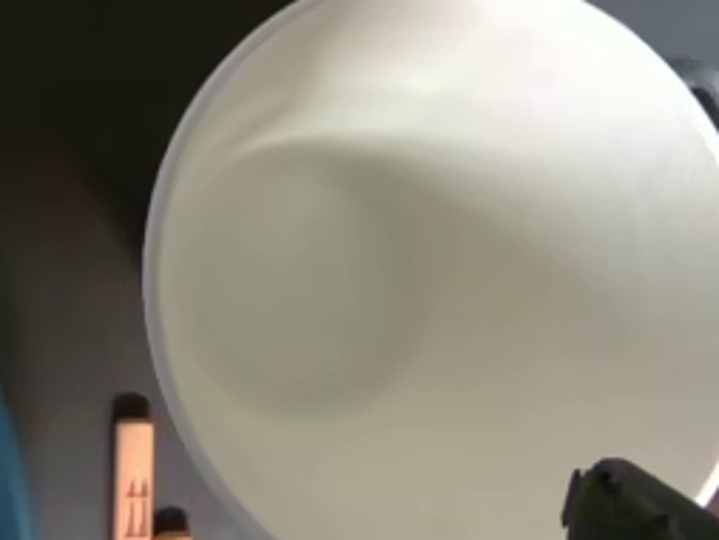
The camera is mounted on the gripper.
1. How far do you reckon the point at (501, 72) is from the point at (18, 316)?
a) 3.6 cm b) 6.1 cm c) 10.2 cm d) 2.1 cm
c)
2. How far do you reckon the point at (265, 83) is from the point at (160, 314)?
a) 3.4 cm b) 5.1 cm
a)
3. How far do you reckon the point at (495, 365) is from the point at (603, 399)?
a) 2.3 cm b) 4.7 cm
a)
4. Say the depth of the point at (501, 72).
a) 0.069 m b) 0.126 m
b)
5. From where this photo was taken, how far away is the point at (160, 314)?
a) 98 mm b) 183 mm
a)
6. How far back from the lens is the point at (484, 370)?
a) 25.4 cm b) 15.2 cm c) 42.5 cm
b)
